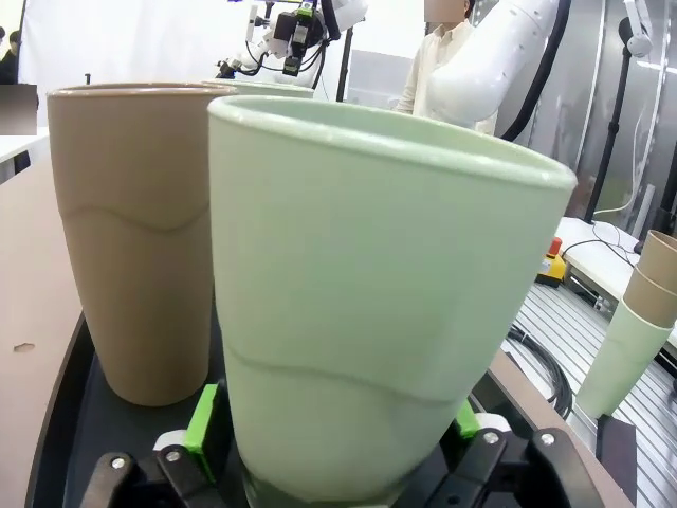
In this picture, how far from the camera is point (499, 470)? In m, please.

0.086 meters

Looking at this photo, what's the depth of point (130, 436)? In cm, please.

15.8 centimeters

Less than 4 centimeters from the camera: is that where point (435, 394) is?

no

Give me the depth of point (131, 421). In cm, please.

16.6 centimeters

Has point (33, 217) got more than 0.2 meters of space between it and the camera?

yes

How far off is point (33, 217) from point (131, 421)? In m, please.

0.347 meters

